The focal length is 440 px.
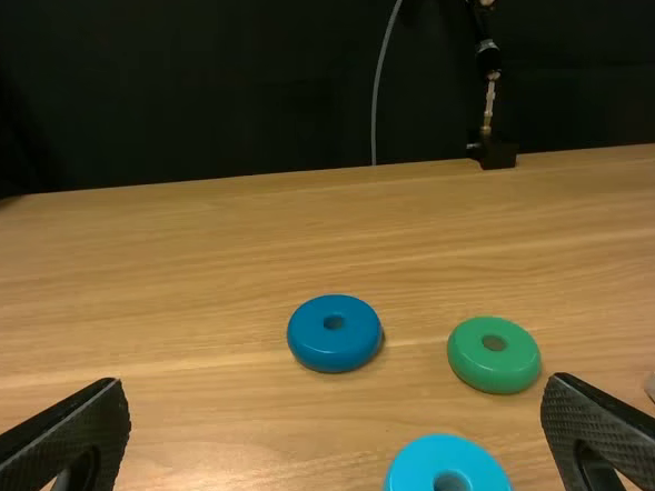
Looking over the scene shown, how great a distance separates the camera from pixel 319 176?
590 mm

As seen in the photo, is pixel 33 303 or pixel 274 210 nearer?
pixel 33 303

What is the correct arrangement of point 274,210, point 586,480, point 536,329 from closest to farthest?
point 586,480
point 536,329
point 274,210

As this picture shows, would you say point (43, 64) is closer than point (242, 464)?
No

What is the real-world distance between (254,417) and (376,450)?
3.01 inches

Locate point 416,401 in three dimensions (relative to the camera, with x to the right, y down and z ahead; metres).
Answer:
(0.055, 0.097, 0.268)

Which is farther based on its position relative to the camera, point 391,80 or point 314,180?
point 391,80

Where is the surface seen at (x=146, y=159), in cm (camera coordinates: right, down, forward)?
(-27.7, -13.2, 66.2)

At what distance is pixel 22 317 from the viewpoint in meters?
0.361

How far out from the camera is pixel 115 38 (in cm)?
57.7

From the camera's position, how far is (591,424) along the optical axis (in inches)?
2.66

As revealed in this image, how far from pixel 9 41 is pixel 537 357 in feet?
2.337

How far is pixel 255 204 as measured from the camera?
52.4cm

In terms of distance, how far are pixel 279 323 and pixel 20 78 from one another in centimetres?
54.5

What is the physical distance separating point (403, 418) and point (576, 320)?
0.530 ft

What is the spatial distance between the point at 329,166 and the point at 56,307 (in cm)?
44.3

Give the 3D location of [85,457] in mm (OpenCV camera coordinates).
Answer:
(-38, 33, 67)

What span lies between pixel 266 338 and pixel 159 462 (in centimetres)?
10.9

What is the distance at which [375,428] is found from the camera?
25.4 cm

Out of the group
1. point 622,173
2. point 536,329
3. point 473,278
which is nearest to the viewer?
point 536,329

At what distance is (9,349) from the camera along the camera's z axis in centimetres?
32.7

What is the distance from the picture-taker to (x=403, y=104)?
26.44 inches

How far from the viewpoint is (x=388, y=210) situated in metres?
0.495
